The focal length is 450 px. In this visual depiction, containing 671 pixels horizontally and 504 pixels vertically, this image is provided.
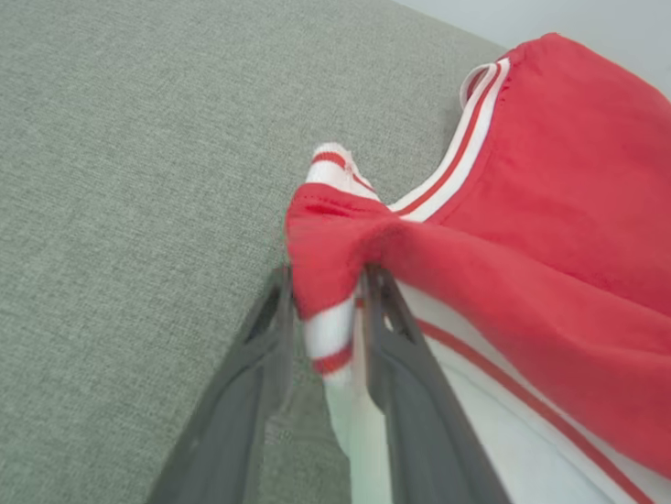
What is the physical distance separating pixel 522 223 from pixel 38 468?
0.203 meters

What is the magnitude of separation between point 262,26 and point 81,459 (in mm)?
238

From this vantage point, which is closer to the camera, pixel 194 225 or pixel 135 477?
pixel 135 477

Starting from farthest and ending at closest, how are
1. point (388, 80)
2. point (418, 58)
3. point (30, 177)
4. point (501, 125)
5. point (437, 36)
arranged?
point (437, 36) > point (418, 58) > point (388, 80) > point (501, 125) > point (30, 177)

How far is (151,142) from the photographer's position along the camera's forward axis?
18.5 centimetres

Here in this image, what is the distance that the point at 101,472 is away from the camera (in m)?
0.122

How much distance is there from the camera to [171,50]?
224 mm

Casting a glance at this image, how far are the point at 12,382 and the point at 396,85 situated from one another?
0.744 ft

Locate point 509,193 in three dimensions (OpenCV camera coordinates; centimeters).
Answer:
(8.2, -2.7, 21.0)

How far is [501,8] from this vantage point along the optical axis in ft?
1.569

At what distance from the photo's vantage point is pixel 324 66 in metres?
0.246

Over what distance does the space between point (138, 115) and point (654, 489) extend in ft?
0.820

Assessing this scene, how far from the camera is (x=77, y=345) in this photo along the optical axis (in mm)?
137

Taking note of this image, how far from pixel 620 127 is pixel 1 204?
0.283m

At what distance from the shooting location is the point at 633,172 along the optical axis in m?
0.225

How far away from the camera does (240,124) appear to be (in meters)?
0.202

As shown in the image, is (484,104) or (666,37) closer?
(484,104)

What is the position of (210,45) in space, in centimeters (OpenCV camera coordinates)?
(-6.6, -11.0, 23.3)

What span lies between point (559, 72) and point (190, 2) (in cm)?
21.1

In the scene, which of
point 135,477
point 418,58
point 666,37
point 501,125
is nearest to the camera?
point 135,477

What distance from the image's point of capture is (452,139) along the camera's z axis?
0.745 feet

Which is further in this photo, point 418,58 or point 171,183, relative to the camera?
point 418,58

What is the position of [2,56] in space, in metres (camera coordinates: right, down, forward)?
(-0.154, -0.091, 0.197)
